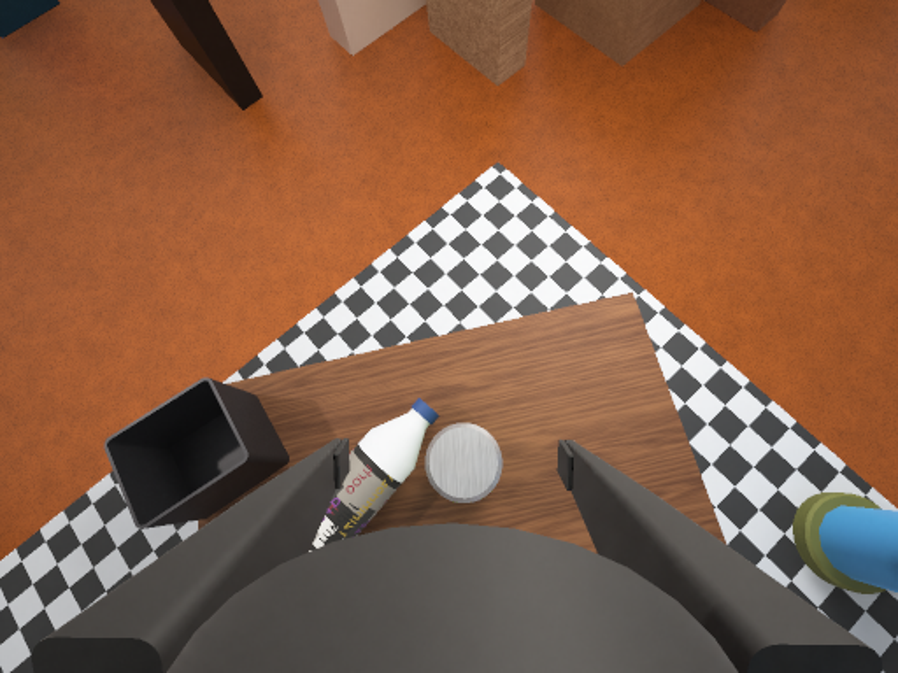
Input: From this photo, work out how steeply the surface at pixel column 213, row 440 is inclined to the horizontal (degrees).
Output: Roughly 0 degrees.
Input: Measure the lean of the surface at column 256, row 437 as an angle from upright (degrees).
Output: Roughly 0 degrees.
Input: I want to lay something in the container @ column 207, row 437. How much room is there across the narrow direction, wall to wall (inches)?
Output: Roughly 3.6 inches.
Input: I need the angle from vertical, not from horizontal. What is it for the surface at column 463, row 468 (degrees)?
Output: Roughly 90 degrees.
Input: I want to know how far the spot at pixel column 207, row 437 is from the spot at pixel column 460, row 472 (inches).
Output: Roughly 12.7 inches.
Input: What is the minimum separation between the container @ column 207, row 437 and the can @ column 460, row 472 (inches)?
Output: Roughly 6.7 inches.
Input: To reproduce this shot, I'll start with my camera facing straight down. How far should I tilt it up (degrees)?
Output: Roughly 18 degrees.
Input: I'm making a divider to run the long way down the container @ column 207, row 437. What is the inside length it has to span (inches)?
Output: Roughly 4.3 inches.
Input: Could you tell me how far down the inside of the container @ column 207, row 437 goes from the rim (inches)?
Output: Roughly 3.6 inches.
